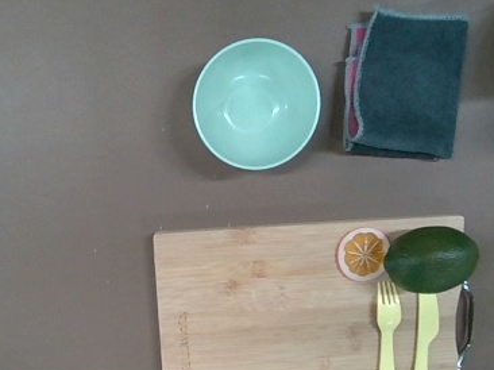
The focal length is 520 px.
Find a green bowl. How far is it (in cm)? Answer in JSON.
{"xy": [258, 89], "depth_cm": 52.3}
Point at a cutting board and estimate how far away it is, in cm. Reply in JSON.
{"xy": [270, 336], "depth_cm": 57.4}
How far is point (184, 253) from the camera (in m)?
0.56
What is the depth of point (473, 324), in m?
0.58
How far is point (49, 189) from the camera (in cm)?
56.1
